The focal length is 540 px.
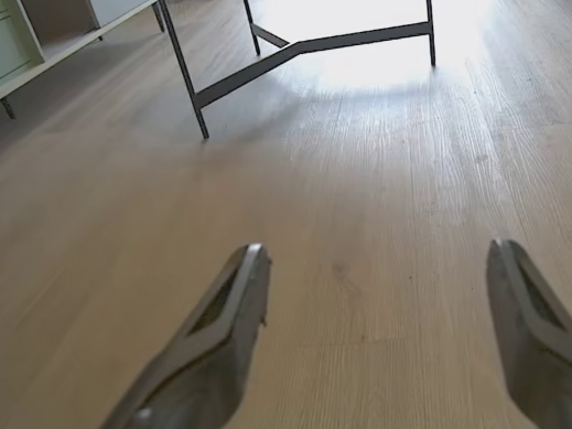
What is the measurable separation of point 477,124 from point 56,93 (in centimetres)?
152.8

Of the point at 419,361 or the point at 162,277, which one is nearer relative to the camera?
the point at 419,361

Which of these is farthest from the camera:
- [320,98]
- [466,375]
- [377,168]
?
[320,98]

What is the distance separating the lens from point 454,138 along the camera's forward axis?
1117 millimetres

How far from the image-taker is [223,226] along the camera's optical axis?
3.458 ft

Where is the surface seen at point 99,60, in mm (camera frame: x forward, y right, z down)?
(2294, -742, -627)

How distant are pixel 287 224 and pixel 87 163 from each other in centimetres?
67.6

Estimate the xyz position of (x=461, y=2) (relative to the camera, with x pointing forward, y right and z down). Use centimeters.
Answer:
(192.9, 65.6, -79.7)

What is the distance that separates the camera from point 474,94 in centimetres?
127.0

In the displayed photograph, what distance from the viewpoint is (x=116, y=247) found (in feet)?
3.562

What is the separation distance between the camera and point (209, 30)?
236.5 cm

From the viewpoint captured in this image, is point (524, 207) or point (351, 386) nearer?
point (351, 386)

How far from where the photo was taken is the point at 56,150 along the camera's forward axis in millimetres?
1571

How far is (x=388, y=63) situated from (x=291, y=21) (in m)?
0.755

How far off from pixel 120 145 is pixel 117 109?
286 mm

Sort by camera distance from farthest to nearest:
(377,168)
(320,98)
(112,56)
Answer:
(112,56)
(320,98)
(377,168)

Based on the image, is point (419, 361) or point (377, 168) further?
point (377, 168)

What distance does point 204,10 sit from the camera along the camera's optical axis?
8.897ft

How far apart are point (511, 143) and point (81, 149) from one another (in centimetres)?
110.5

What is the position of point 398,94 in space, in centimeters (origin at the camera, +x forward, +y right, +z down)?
(136.9, 29.0, -31.0)

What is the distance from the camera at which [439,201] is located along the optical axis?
94.8cm

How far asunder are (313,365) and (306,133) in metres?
0.692

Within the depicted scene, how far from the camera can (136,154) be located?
142.3 cm
